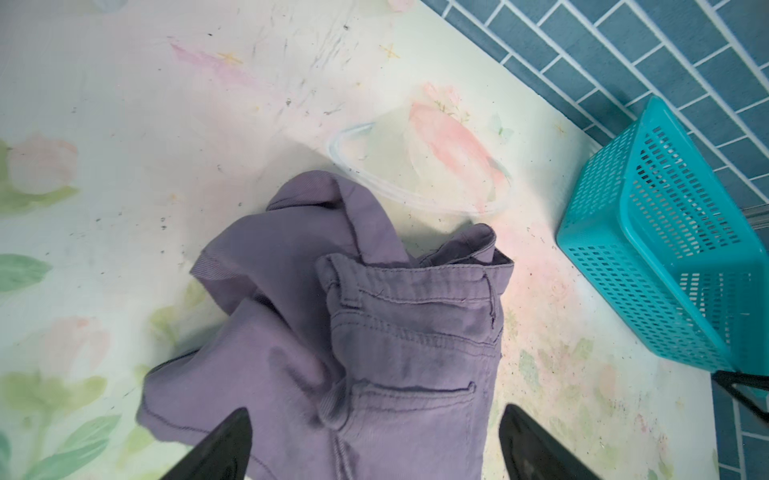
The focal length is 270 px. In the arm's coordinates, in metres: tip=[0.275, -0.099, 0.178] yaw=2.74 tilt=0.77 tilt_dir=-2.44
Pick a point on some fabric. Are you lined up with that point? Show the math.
Fabric: at (353, 351)
Where the gripper would land if it went straight down: (333, 383)
Gap right in the picture ≈ 0.010 m
Gap up in the picture ≈ 0.014 m
Picture right, in the arm's axes = (cos(yaw), sin(yaw)) = (cos(2.74), sin(2.74)) = (-0.920, 0.391)
Picture up, in the arm's axes = (-sin(yaw), cos(yaw)) = (-0.391, -0.920)
Move = gap right · picture right + gap up · picture up = 0.010 · (-0.920, 0.391) + 0.014 · (-0.391, -0.920) = (-0.015, -0.009) m
New position = tip + move = (0.275, -0.099) + (-0.015, -0.009) = (0.260, -0.108) m
Length of the move = √((-0.015)² + (-0.009)²) = 0.017 m
Lined up (within 0.02 m)? 0.017 < 0.02, so yes
